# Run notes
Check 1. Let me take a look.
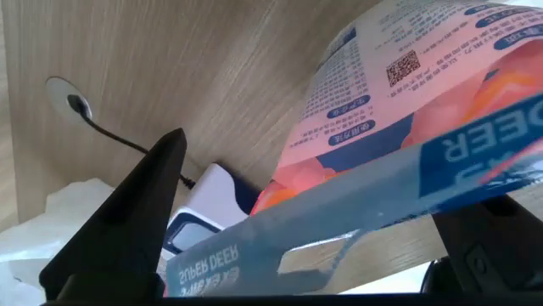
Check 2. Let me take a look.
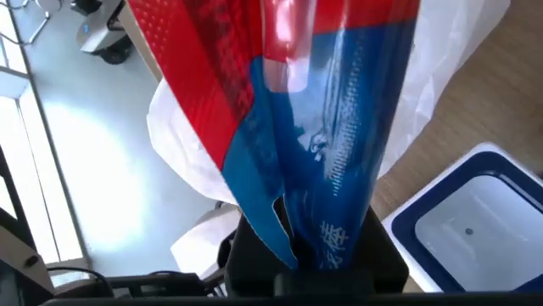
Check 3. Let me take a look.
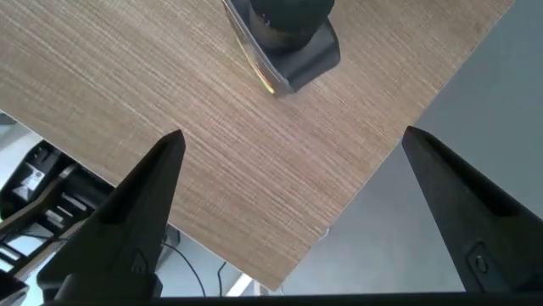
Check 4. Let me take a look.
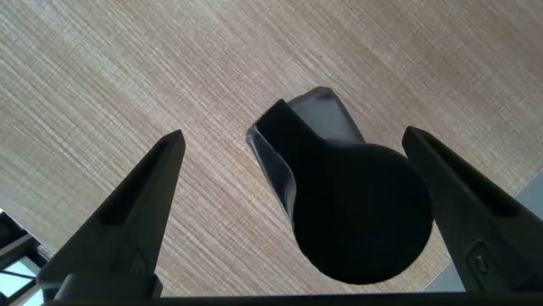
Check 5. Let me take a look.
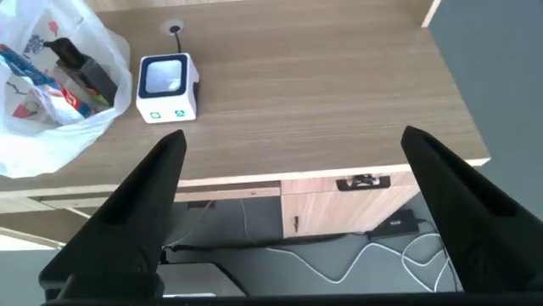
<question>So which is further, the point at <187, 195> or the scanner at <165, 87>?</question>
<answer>The point at <187, 195></answer>
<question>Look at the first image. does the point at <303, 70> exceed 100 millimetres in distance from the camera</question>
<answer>Yes</answer>
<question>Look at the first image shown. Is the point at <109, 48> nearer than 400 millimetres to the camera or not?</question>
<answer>Yes</answer>
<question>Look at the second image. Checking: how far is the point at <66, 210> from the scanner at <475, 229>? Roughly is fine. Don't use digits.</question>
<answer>Two thousand one hundred eighty-nine millimetres</answer>
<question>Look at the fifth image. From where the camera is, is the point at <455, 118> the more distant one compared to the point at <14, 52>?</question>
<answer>Yes</answer>
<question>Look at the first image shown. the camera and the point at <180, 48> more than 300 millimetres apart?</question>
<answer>No</answer>
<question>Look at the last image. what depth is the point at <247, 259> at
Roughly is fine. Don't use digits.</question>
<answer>One thousand seventy-six millimetres</answer>
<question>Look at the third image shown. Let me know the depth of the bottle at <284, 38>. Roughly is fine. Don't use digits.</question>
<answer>One hundred four millimetres</answer>
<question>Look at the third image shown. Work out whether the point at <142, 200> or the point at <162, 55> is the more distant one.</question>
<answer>The point at <162, 55></answer>
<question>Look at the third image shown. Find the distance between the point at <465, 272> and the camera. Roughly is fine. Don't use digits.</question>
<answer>Eighty-five millimetres</answer>
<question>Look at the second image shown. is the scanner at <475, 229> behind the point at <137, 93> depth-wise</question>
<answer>No</answer>
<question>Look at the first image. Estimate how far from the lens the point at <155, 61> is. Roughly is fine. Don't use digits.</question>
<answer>Two hundred forty millimetres</answer>
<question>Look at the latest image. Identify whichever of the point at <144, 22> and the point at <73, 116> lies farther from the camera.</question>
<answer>The point at <144, 22></answer>
